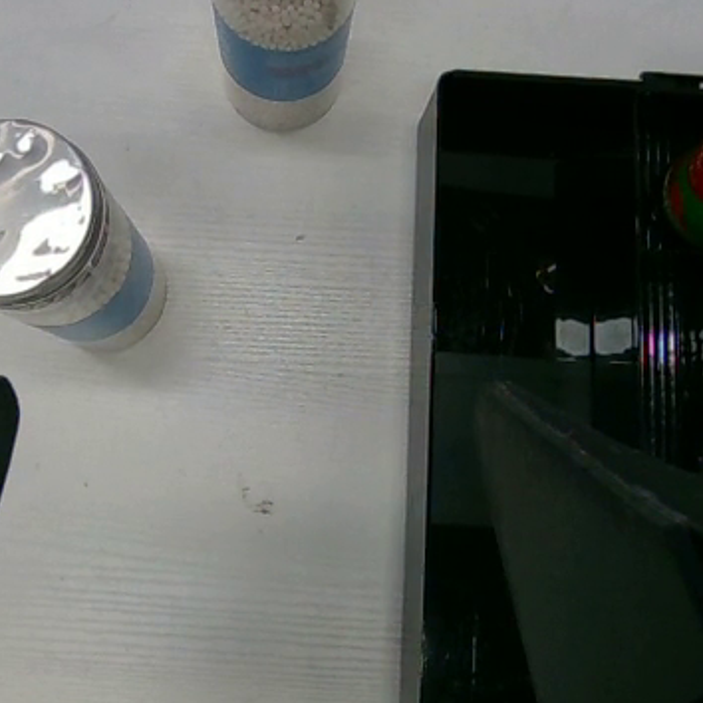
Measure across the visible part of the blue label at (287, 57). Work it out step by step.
Real span ≈ 5.1 cm
Edge pixels: (224, 55), (343, 59)
Span in the image = √((343 - 224)² + (59 - 55)²) = 119 px
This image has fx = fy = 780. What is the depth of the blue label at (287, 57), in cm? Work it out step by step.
Distance = focal length · real span / span in the image = 780 · 5.1 / 119 = 33.4 cm
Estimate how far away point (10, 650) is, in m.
0.353
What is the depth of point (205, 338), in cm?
37.5
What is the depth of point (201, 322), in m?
0.376
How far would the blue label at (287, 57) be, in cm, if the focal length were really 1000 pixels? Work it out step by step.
Distance = focal length · real span / span in the image = 1000 · 5.1 / 119 = 42.9 cm
